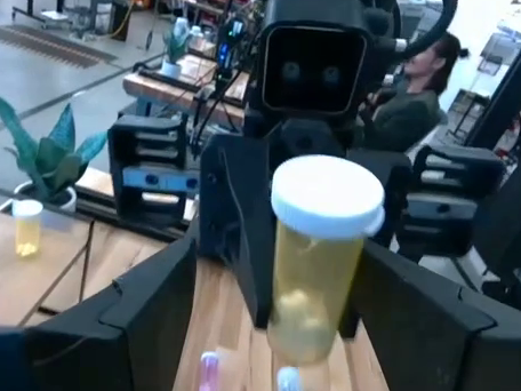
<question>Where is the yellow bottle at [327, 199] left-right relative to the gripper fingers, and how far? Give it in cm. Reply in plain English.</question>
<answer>My estimate is 0.9 centimeters to the right.</answer>
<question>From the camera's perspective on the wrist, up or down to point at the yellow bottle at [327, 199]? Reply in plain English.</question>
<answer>Up from the camera's view.</answer>
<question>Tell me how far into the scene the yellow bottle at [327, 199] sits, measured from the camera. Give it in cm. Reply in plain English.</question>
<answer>Maybe 8.9 centimeters.</answer>
